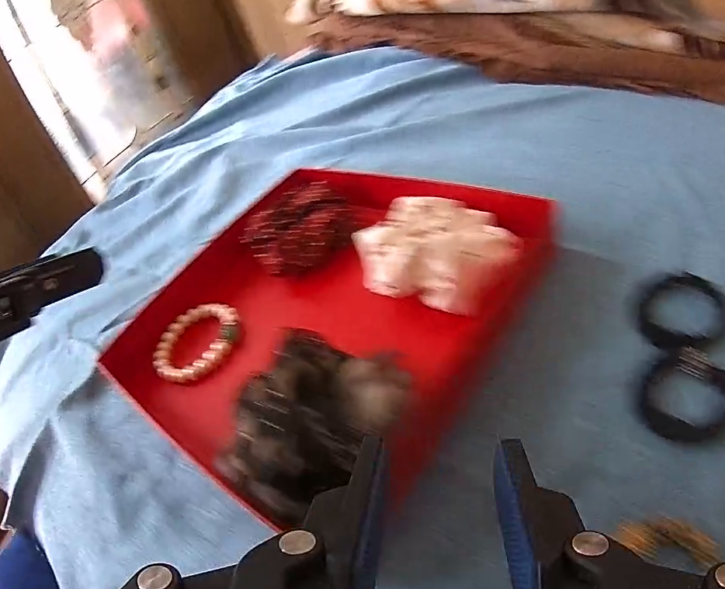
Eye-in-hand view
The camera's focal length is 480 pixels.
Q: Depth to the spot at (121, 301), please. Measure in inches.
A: 16.6 in
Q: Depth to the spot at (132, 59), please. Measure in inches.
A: 38.5 in
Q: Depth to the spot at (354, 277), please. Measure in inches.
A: 12.6 in
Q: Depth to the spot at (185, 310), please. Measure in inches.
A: 13.9 in
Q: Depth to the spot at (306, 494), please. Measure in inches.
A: 7.0 in
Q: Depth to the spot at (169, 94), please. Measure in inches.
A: 42.7 in
